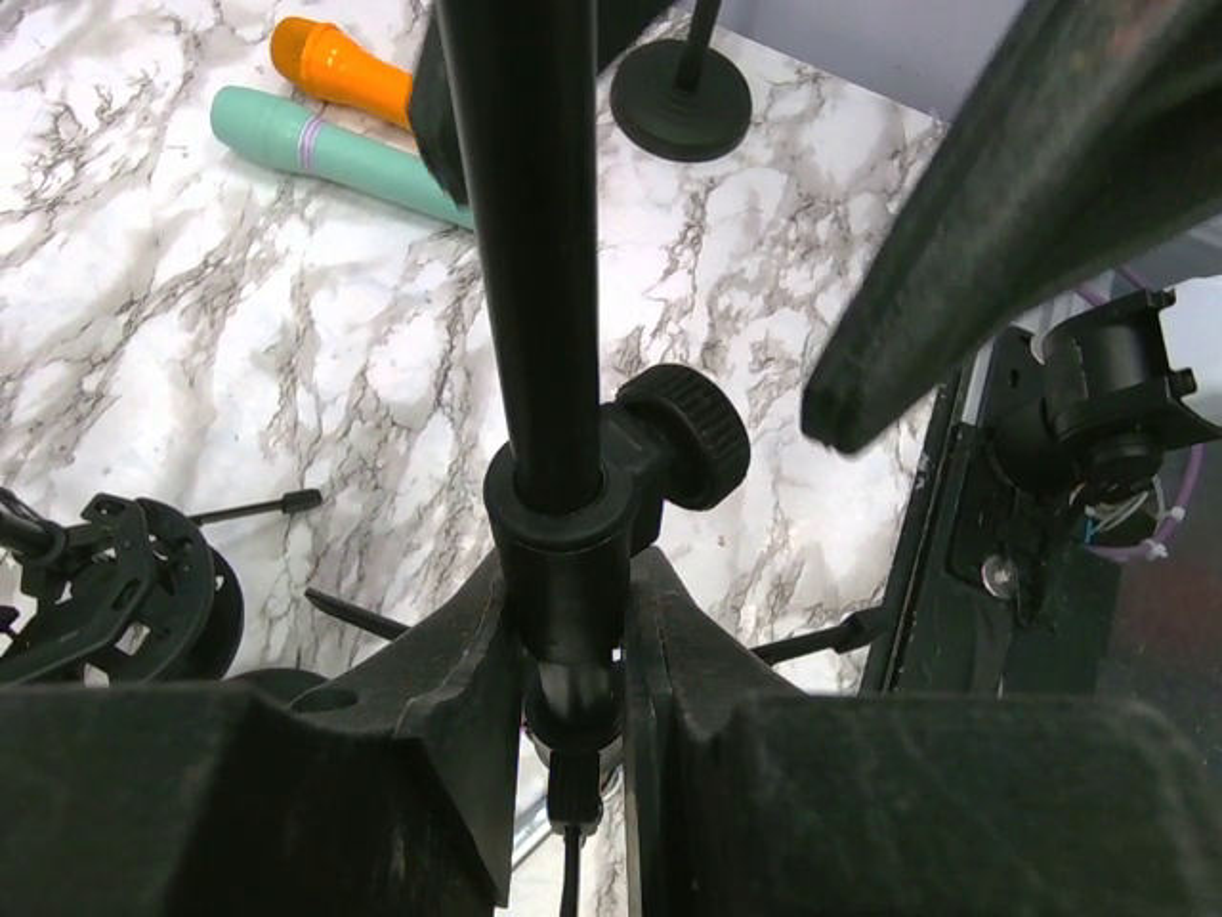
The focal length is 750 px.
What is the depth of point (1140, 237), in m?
0.09
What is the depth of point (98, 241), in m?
0.47
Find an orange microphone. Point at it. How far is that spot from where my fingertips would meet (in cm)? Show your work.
Where the fingertips would meet: pixel (584, 562), depth ~ 14.9 cm
Orange microphone: pixel (316, 56), depth ~ 49.4 cm
Forward = object depth - fingertip depth = 49.4 - 14.9 = 34.5 cm
Right of the fingertips ~ -19.4 cm
Down from the fingertips ~ -29.3 cm
Total distance = sqrt(forward**2 + right**2 + down**2) = sqrt(34.5**2 + (-19.4)**2 + (-29.3)**2) = 49.2 cm
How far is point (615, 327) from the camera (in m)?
0.50
